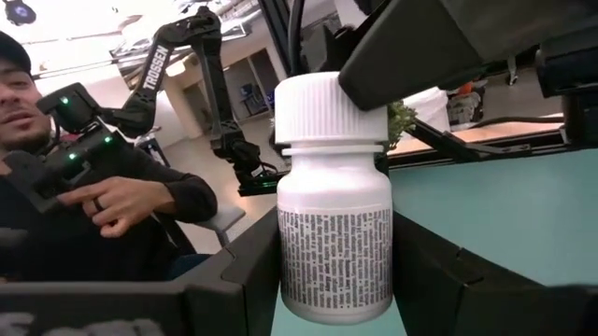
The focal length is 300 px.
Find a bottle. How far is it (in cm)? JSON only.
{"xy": [334, 200], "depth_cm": 7.7}
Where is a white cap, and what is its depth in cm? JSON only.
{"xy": [319, 116], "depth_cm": 7.7}
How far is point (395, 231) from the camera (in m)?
0.088
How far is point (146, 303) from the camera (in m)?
0.034
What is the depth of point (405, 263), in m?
0.081
